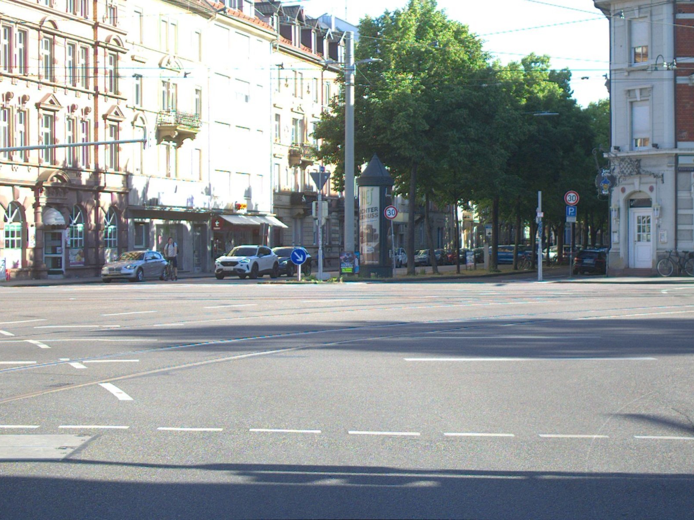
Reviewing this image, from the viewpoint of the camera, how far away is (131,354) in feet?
57.1

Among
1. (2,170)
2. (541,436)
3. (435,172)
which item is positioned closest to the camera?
(541,436)

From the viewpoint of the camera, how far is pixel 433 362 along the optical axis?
16.7 m

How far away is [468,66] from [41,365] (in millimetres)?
56284

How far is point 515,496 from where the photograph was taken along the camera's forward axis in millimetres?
8600

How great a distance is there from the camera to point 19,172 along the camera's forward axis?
65149 mm

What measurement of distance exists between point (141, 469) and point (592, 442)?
11.3ft

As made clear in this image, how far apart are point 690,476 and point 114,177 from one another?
66102mm

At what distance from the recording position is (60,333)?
21.4m

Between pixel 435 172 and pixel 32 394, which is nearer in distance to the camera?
pixel 32 394

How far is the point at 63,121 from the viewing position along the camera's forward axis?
228 ft

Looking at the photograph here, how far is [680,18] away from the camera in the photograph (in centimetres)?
5739

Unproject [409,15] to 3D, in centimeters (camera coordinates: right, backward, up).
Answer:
(294, -6994, 1146)

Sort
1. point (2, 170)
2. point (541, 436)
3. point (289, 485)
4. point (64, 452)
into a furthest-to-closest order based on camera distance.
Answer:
point (2, 170)
point (541, 436)
point (64, 452)
point (289, 485)

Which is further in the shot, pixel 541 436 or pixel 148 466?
pixel 541 436

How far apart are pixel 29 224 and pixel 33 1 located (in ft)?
32.3

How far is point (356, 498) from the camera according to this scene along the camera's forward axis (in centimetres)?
839

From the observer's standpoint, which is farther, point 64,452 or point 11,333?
point 11,333

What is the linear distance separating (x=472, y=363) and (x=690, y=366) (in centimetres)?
243

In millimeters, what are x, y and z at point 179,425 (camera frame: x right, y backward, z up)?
(-1259, -11154, -1233)

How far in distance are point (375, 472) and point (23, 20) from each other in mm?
59164

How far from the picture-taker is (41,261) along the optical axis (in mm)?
67036

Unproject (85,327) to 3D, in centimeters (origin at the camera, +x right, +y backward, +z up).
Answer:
(-398, -2264, -102)
